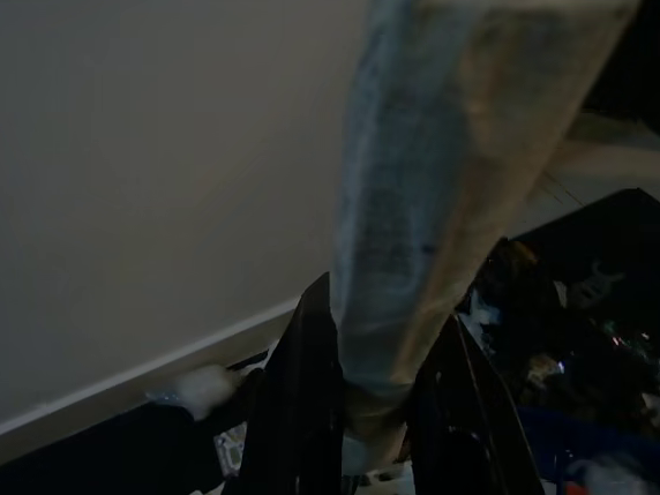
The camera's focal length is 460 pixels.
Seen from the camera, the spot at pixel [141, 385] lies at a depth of 29 inches.
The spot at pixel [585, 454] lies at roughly 21 inches from the camera.
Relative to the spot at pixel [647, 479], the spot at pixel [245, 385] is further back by 10 inches.
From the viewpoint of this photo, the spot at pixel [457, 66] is 2 inches away.
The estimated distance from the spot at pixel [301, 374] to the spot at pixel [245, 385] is 28 inches.
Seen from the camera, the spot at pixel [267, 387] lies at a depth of 3 inches.
